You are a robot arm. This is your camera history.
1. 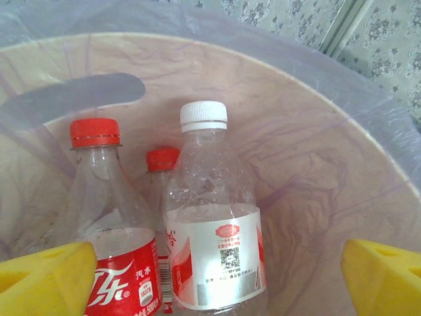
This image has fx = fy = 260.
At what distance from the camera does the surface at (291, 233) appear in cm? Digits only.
21.1
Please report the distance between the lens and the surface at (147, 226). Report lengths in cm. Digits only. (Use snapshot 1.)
17.3
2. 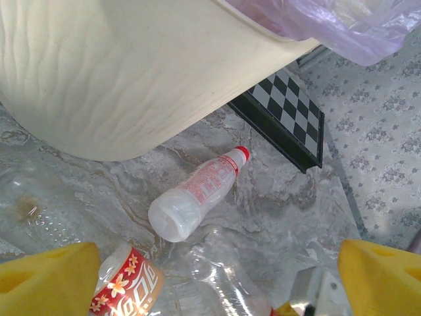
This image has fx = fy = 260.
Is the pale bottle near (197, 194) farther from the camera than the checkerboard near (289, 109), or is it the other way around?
checkerboard
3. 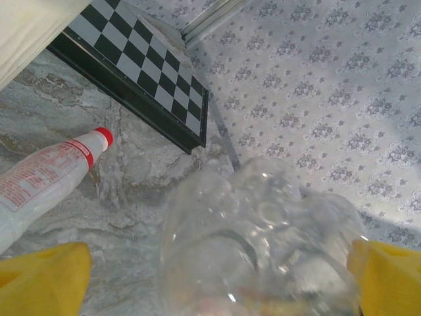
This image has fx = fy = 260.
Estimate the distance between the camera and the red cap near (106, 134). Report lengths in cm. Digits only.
34.8
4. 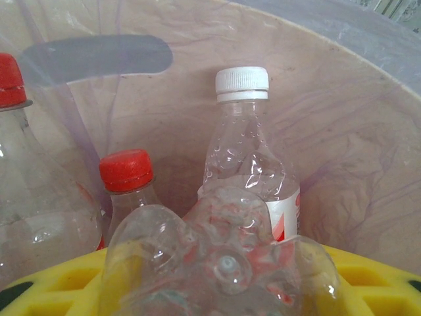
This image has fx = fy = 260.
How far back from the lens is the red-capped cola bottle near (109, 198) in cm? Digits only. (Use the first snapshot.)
15.9
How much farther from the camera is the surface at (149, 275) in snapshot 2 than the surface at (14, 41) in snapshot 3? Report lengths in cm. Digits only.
9.4
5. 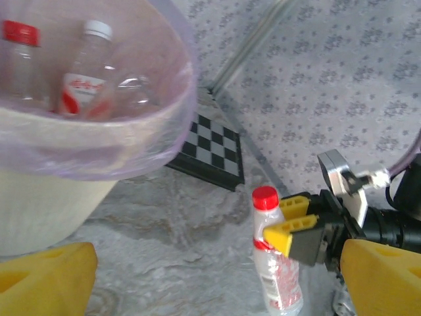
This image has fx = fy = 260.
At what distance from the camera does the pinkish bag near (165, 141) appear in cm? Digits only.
20.7
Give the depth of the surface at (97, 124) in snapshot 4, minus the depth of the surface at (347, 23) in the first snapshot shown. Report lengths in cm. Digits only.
-40.5
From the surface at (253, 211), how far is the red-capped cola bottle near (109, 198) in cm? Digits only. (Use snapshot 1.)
9.1
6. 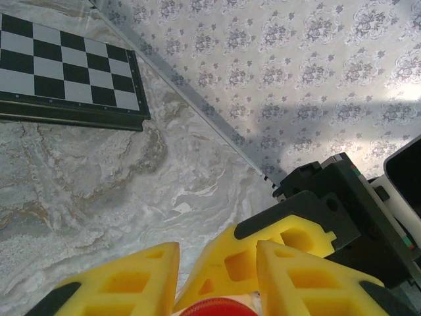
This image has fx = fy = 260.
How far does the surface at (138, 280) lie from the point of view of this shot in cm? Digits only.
7.1
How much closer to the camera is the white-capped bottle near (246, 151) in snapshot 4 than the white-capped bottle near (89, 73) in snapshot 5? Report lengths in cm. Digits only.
15.3
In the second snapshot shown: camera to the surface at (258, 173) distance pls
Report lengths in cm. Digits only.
47.3
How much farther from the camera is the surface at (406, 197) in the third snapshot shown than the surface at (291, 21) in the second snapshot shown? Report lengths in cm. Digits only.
46.0
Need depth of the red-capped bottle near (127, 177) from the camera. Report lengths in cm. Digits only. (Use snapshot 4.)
15.1
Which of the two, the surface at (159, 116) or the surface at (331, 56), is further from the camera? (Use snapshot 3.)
surface at (331, 56)
